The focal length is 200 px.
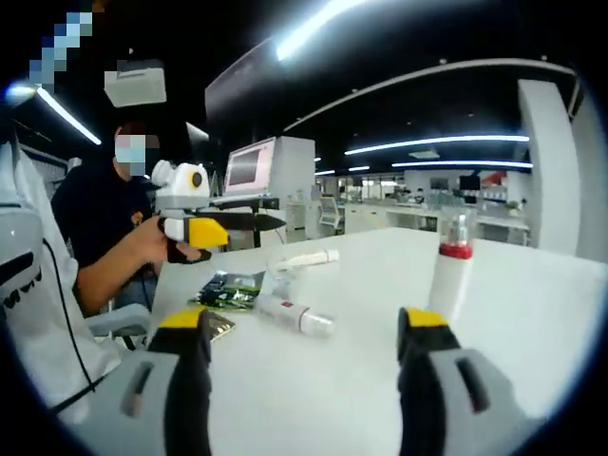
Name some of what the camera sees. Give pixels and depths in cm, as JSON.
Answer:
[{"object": "upright bottle", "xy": [451, 266], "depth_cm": 14.7}, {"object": "green packet", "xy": [223, 290], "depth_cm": 34.3}, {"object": "white tube", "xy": [304, 258], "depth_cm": 50.8}]

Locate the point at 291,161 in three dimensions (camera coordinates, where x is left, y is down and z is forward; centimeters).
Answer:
(30.7, -165.2, 494.2)

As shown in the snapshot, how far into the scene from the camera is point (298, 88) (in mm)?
2759

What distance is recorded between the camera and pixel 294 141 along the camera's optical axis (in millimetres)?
4950

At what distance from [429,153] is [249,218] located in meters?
5.607

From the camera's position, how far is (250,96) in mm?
712

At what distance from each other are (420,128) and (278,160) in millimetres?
3584

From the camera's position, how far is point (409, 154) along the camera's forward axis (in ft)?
15.146

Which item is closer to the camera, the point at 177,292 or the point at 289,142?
the point at 177,292

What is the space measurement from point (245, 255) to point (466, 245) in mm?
564

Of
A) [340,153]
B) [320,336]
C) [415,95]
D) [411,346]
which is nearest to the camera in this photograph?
[411,346]

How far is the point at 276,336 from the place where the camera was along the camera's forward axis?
8.99 inches

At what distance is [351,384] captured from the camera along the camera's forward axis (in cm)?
14.7

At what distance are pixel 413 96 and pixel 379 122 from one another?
1.333 metres

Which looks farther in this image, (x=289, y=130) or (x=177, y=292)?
(x=289, y=130)

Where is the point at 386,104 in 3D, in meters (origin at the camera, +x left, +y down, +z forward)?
(-1.538, -2.248, 2.969)

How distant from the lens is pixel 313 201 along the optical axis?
159.48 inches

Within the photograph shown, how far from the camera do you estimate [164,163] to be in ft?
0.724
